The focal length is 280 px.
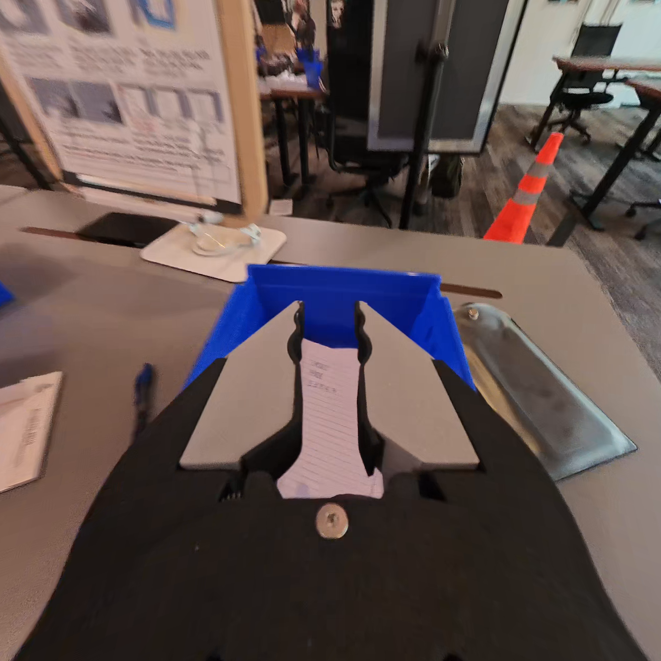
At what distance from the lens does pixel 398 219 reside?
208.5 cm

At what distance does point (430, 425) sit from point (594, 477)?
309mm

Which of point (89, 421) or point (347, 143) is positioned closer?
point (89, 421)

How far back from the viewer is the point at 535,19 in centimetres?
412.1

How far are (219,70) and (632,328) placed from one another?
199.6cm

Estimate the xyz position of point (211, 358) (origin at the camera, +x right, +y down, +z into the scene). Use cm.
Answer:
(-10.0, 2.4, 23.4)

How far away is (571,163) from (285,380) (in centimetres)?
428.4

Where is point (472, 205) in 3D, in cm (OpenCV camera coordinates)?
(119.5, -105.0, 233.3)

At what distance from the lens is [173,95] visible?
0.923 ft

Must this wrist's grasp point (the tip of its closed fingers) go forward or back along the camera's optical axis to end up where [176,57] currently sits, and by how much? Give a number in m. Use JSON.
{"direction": "forward", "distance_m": 0.107}

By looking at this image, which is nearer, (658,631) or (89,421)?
(658,631)

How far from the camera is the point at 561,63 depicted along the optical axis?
2.853 m

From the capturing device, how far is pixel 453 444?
6.7 cm

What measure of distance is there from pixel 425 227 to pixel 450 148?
161.0cm

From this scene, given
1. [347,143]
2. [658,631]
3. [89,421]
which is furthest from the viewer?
[347,143]

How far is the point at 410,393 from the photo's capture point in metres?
0.081

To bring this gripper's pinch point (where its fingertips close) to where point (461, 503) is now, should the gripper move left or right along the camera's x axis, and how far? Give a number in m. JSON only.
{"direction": "right", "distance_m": 0.027}

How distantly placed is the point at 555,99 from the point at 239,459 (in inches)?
195.71

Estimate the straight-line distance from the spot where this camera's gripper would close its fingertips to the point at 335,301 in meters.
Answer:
0.177

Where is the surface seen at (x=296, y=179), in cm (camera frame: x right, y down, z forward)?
(-32.1, -144.1, 265.3)

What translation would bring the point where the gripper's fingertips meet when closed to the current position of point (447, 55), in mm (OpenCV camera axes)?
(211, -481, 348)

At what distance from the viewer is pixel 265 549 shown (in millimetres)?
46

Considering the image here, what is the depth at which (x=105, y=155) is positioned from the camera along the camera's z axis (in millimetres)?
347

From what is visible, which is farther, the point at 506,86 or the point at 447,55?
the point at 506,86

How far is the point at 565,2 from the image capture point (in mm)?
3953

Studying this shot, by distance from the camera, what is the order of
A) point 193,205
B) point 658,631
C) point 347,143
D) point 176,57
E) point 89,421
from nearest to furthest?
1. point 658,631
2. point 176,57
3. point 89,421
4. point 193,205
5. point 347,143

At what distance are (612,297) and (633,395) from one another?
1765 millimetres
